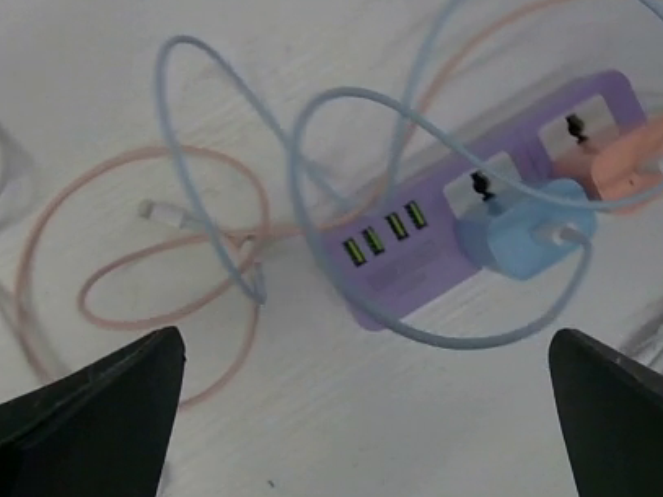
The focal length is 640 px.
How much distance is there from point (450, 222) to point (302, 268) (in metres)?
0.08

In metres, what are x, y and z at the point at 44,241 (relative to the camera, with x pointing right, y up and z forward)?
(-0.131, 0.003, 0.301)

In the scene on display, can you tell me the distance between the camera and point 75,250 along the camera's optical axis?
302 millimetres

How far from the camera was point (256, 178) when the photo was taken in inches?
11.89

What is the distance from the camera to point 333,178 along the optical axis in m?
0.30

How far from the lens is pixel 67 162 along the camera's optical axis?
0.30m

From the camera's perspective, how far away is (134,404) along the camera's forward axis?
12.1 cm

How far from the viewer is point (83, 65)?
0.29 metres

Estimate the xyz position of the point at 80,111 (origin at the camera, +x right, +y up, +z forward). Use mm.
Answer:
(-112, 61, 296)

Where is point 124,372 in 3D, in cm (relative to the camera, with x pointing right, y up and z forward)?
(-3.7, -2.2, 11.8)

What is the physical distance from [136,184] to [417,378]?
0.16m

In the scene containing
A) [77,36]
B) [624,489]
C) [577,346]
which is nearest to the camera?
[624,489]

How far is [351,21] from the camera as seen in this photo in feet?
0.97

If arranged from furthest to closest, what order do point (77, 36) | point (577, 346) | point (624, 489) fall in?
point (77, 36) > point (577, 346) > point (624, 489)

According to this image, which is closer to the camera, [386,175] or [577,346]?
[577,346]

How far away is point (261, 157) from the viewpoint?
0.30 m

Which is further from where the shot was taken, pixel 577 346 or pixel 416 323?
pixel 416 323

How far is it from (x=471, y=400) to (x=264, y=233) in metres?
0.13

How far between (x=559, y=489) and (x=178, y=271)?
225mm

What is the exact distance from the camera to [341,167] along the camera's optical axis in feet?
0.99

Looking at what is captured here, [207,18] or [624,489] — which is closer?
[624,489]

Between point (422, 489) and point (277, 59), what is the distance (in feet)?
0.73

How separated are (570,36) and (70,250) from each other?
0.26m
